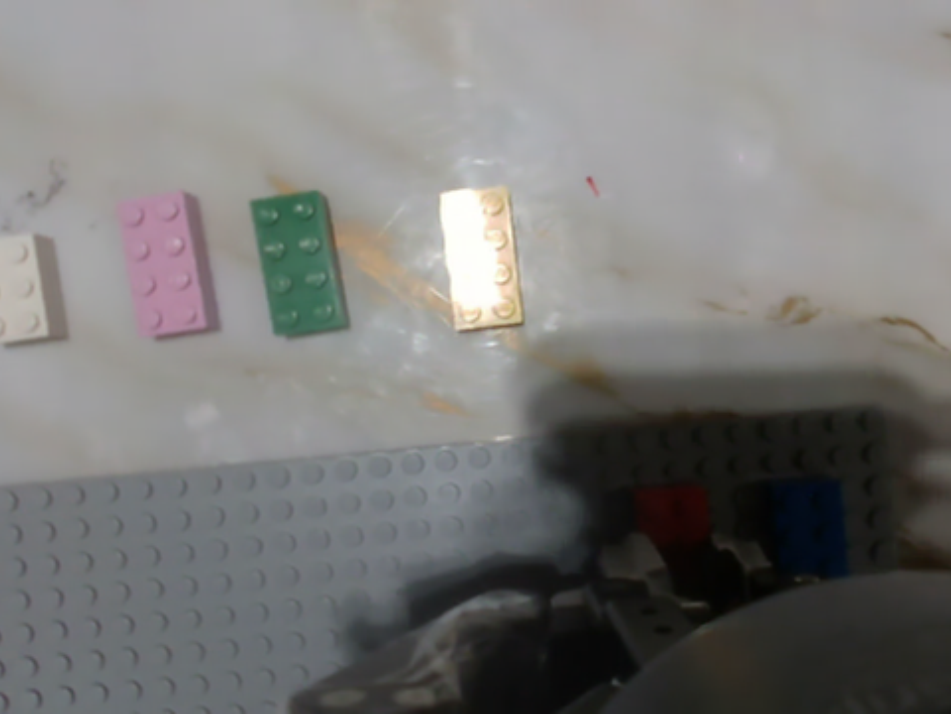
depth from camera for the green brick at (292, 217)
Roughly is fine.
Close to 0.21 m.
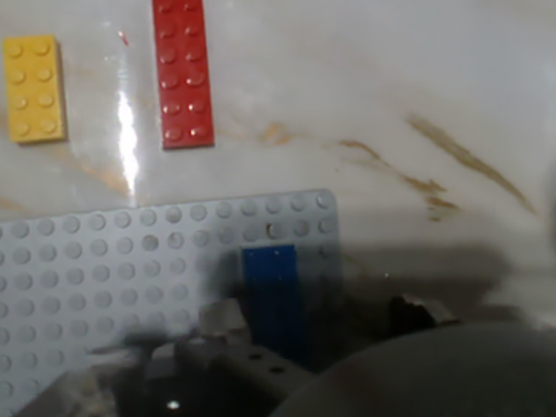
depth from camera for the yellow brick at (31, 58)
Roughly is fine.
Close to 0.21 m.
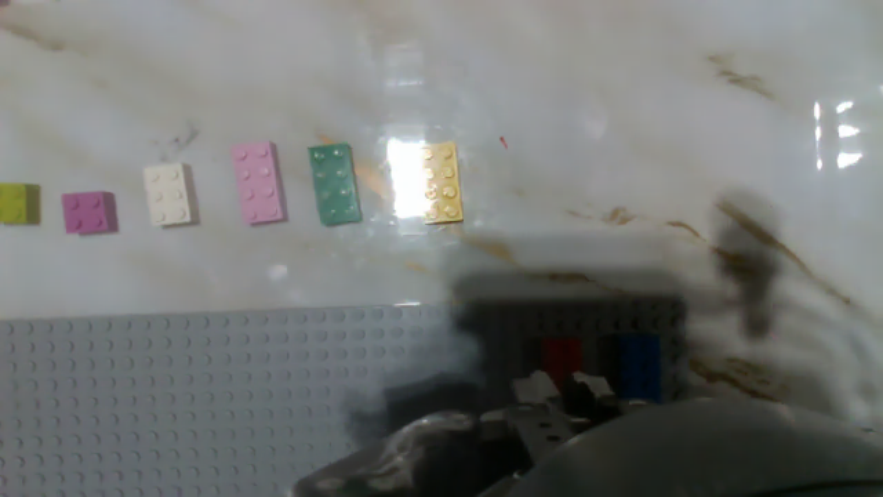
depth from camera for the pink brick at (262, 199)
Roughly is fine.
Close to 0.25 m.
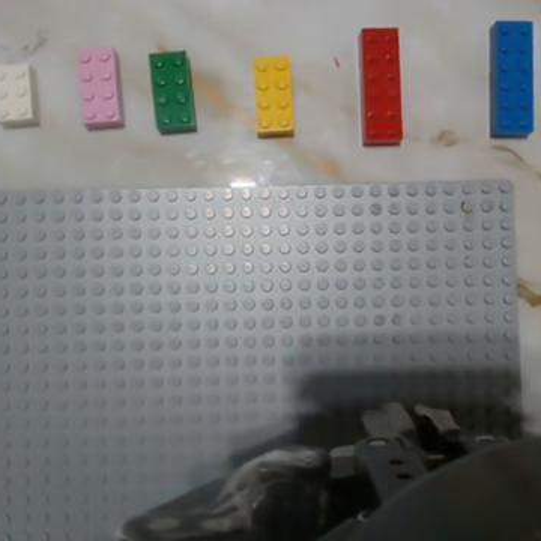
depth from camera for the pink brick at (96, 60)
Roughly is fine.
Close to 0.29 m.
